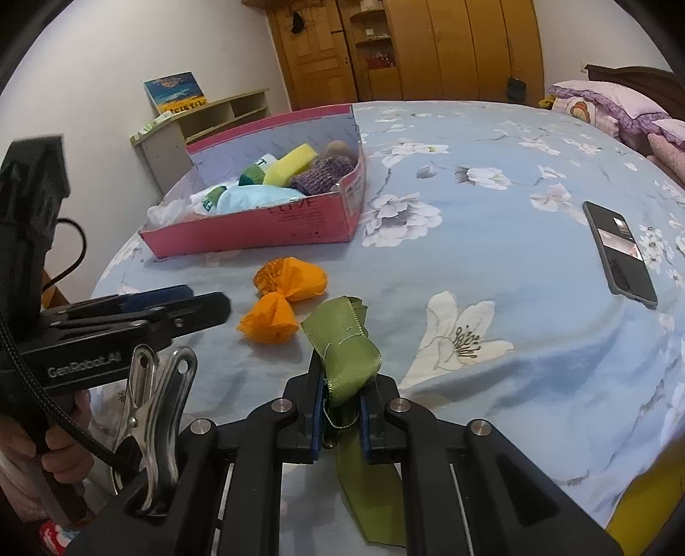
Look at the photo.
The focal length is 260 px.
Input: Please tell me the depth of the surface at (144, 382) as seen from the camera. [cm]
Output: 6.2cm
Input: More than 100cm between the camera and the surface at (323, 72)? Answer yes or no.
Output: Yes
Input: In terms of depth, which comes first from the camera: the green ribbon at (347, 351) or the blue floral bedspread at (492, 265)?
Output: The green ribbon
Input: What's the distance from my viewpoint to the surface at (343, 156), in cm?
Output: 25.2cm
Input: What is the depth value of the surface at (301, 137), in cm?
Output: 30.9cm
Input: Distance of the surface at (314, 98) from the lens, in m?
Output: 2.739m
